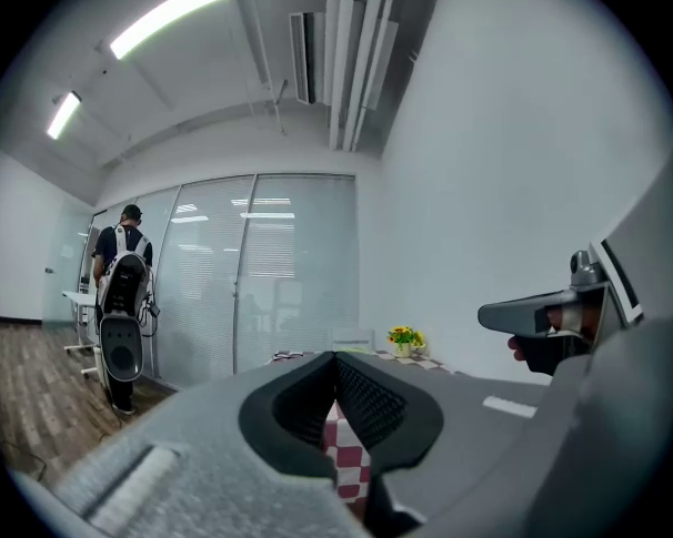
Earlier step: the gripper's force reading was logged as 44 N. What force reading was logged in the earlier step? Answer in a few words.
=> 44 N
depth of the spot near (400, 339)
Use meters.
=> 0.79 meters.
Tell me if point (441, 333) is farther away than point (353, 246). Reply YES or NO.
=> NO.
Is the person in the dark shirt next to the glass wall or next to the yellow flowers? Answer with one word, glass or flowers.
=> Glass
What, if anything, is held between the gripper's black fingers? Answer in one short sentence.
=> The gripper isn't holding anything.
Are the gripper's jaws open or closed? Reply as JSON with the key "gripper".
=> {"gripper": "closed"}
